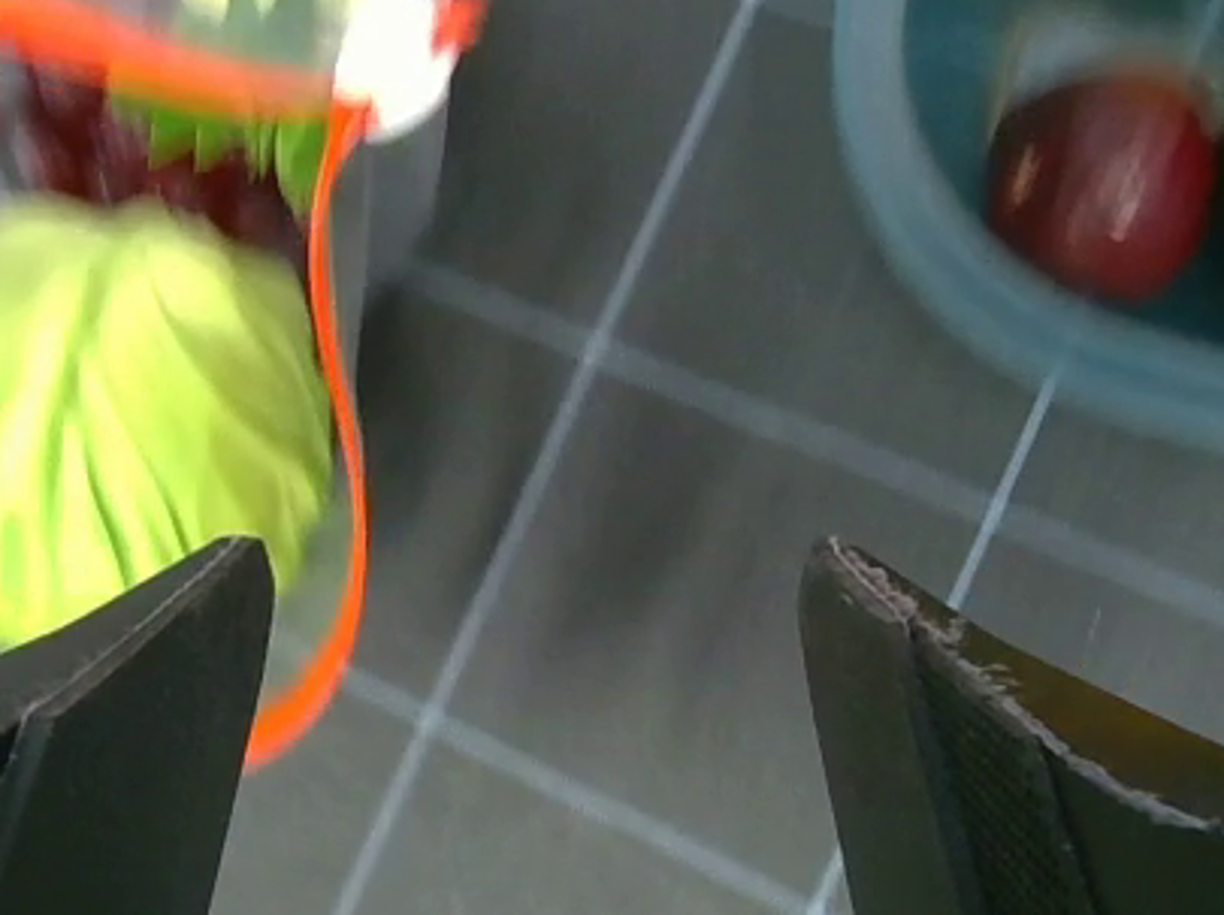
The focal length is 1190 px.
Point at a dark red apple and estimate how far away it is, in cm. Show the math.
Position in the image: (1101, 161)
Edges: (1101, 77), (1101, 297)
Size in pixels = 297 - 77 = 220 px
Real size ≈ 4.7 cm
Distance = focal length · real size / size in pixels = 1190 · 4.7 / 220 = 25.4 cm
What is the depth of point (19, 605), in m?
0.224
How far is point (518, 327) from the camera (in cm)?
32.1
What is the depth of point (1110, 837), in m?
0.068
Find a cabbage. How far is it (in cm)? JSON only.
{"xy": [95, 403], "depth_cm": 22.1}
